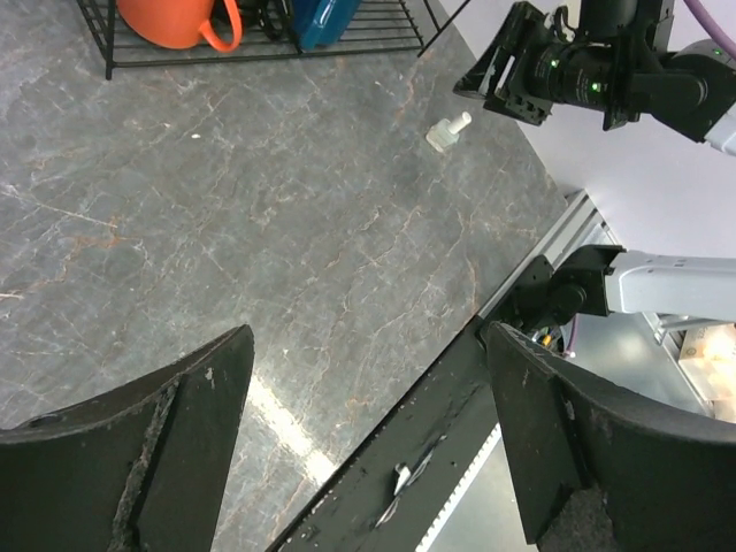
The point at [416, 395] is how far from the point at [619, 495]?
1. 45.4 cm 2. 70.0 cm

1

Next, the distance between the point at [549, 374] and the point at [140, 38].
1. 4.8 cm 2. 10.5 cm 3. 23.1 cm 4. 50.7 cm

4

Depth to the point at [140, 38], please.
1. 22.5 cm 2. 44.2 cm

2

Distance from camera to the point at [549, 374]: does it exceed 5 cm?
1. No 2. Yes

2

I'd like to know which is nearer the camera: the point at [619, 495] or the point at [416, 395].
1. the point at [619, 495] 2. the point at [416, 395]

1

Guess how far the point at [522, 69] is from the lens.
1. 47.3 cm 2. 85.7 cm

1

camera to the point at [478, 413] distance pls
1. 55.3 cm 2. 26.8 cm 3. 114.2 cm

1

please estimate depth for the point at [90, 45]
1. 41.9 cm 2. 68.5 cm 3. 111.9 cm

1

